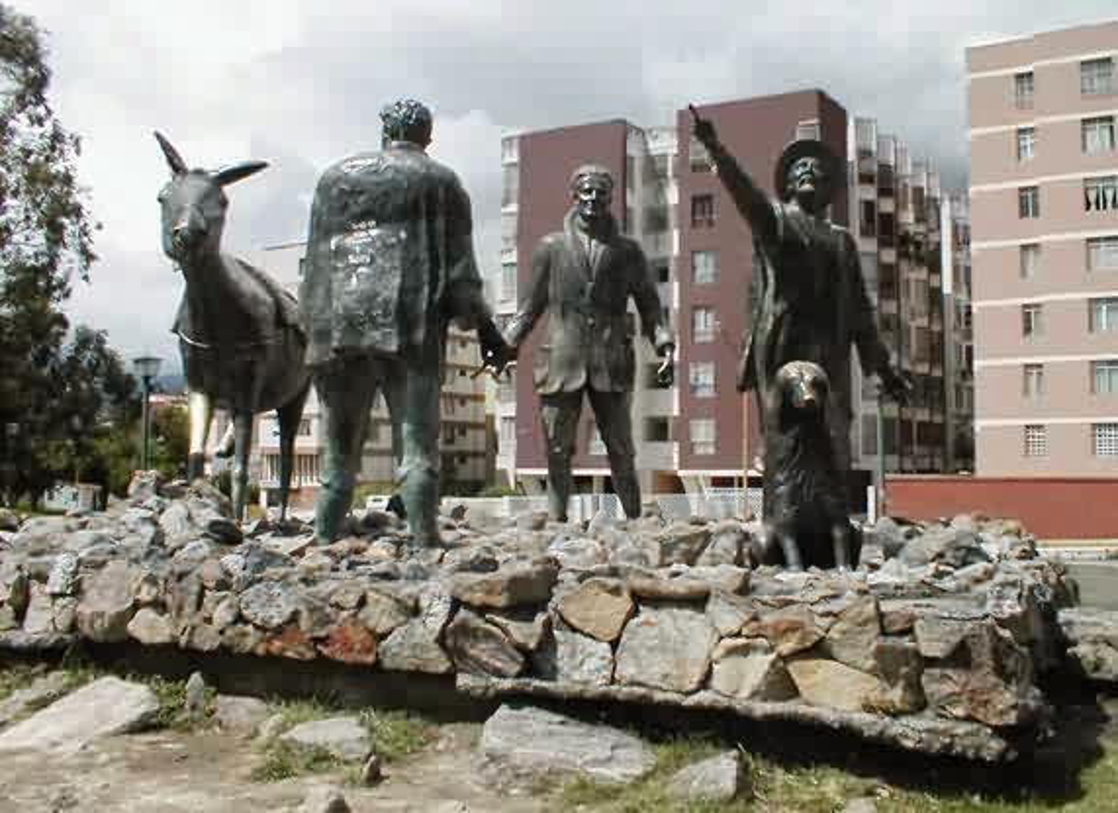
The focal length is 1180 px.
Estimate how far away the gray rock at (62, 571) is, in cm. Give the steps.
Opposite edges: (67, 551), (58, 595)
True size: about 20.9 cm
Size in the image = sqrt((67 - 58)^2 + (595 - 551)^2) = 45 px
Depth = focal length * true size / size in the image = 1180 * 20.9 / 45 = 548.0 cm
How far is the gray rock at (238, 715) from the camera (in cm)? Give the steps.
Opposite edges: (213, 710), (270, 716)
True size: about 24.2 cm
Size in the image = sqrt((270 - 213)^2 + (716 - 710)^2) = 57 px
Depth = focal length * true size / size in the image = 1180 * 24.2 / 57 = 501.0 cm
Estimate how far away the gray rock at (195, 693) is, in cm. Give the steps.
Opposite edges: (197, 671), (195, 715)
True size: about 18.7 cm
Size in the image = sqrt((197 - 195)^2 + (715 - 671)^2) = 44 px
Depth = focal length * true size / size in the image = 1180 * 18.7 / 44 = 501.5 cm
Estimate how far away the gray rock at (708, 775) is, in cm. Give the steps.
Opposite edges: (668, 792), (747, 763)
True size: about 27.6 cm
Size in the image = sqrt((747 - 668)^2 + (792 - 763)^2) = 84 px
Depth = focal length * true size / size in the image = 1180 * 27.6 / 84 = 387.7 cm
